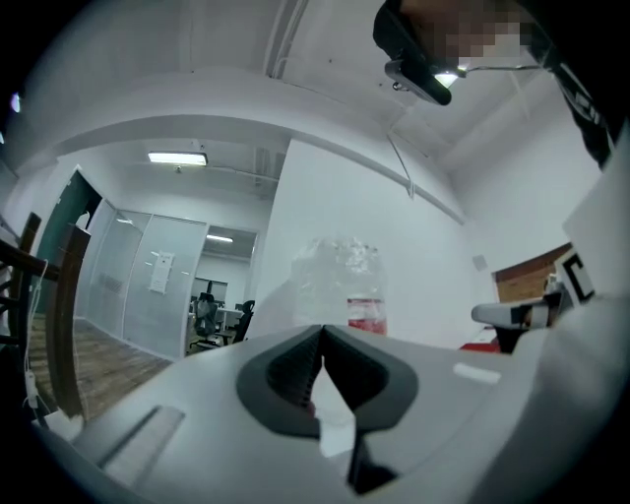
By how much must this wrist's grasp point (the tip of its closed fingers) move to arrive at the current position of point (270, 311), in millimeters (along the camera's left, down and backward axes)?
(168, 149, -359)

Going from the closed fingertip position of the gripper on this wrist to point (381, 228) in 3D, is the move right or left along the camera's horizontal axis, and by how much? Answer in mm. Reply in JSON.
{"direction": "right", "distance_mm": 356}

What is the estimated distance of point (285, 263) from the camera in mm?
549

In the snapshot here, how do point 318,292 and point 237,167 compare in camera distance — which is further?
point 237,167

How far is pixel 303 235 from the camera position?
2.018ft

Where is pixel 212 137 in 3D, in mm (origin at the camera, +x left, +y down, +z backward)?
(718, -783, -732)

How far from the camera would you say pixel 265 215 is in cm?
260.1

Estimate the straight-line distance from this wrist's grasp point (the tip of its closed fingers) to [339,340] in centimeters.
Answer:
2.5

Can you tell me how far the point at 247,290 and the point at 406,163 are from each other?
277.3 cm

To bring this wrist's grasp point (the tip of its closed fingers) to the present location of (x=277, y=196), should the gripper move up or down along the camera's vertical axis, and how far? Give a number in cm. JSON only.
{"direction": "up", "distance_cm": 30.3}

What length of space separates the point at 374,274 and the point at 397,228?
26.58 inches

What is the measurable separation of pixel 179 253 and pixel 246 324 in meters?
1.70

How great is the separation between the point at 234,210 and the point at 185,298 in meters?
1.69

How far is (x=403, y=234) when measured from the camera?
0.86 meters

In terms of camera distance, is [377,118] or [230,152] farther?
[230,152]

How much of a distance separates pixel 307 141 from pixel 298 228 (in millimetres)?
653

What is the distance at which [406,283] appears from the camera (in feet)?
2.47

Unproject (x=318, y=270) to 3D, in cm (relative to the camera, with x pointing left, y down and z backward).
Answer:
(-0.2, 4.2, -33.5)

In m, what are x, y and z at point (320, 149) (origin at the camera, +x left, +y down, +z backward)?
(-0.019, -0.666, -0.848)

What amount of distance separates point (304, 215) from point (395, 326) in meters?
0.70

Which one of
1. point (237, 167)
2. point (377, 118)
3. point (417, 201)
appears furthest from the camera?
point (237, 167)

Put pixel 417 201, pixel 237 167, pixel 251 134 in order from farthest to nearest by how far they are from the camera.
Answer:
pixel 237 167 → pixel 417 201 → pixel 251 134

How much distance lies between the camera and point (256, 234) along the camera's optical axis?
97.39 inches

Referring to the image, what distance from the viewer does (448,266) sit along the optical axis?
3.281 feet

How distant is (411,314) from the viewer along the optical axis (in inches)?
27.77

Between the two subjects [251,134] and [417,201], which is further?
[417,201]

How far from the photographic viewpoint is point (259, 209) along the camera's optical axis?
258.9cm
